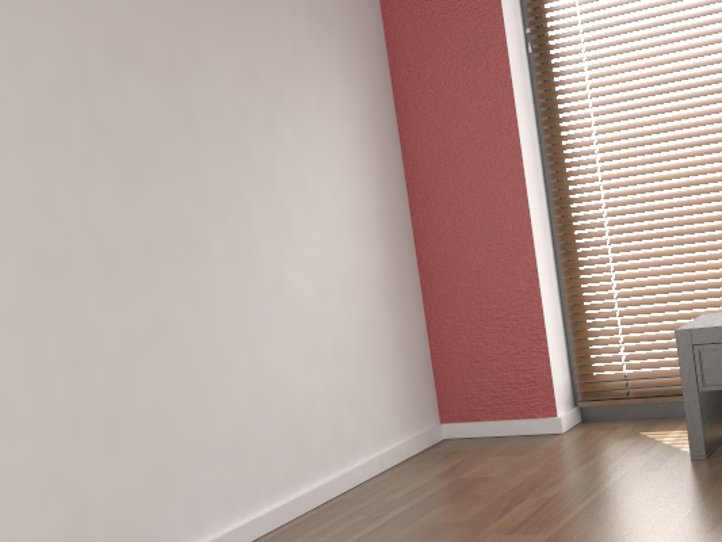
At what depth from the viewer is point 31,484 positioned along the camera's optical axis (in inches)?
113

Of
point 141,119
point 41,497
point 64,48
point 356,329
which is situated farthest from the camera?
point 356,329

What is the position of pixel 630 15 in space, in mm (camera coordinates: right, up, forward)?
(1009, 955, 4632)

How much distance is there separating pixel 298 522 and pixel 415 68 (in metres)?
1.94

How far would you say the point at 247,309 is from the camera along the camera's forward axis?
12.4ft

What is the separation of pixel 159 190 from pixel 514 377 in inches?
73.2

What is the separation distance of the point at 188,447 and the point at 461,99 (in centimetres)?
196

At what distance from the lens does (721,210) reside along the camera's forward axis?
4.47 meters

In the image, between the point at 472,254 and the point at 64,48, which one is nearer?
the point at 64,48

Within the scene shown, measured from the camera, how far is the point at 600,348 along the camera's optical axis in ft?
15.6

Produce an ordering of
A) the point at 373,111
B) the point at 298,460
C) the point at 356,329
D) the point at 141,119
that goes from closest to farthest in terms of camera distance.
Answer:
the point at 141,119 < the point at 298,460 < the point at 356,329 < the point at 373,111

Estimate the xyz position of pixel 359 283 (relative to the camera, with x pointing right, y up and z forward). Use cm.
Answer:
(-1, -5, 443)

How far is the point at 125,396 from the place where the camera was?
126 inches

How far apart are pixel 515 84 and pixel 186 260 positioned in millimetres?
1710

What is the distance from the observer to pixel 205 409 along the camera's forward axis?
351cm

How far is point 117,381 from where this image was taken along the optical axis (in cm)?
319

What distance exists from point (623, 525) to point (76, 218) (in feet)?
5.48

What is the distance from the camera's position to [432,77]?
4769 millimetres

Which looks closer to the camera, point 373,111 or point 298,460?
point 298,460

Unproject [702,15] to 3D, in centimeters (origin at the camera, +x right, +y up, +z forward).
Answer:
(122, 91, 444)

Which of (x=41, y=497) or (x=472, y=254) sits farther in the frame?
(x=472, y=254)

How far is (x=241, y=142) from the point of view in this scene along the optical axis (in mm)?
3856

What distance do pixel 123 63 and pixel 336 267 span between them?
4.03ft
